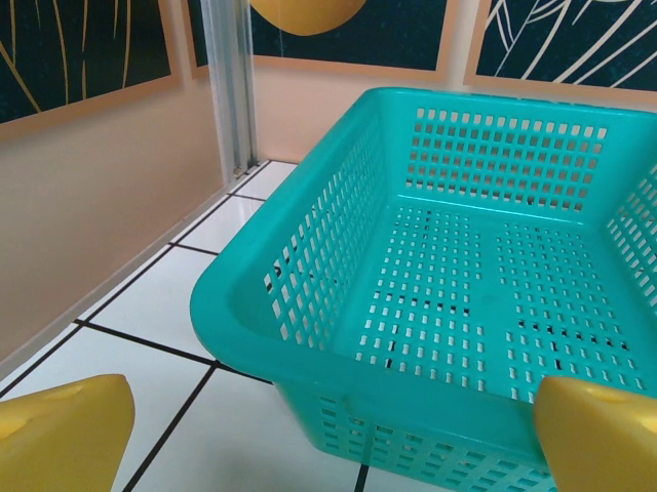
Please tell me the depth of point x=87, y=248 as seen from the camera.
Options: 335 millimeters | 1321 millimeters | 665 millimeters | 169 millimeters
335 millimeters

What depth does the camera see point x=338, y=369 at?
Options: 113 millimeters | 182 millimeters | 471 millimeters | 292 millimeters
113 millimeters

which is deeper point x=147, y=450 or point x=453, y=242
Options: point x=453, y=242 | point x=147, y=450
point x=453, y=242

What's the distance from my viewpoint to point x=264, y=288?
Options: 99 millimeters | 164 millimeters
164 millimeters

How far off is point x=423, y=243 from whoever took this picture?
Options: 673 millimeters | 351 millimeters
351 millimeters

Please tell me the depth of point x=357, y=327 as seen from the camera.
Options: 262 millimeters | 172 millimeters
262 millimeters

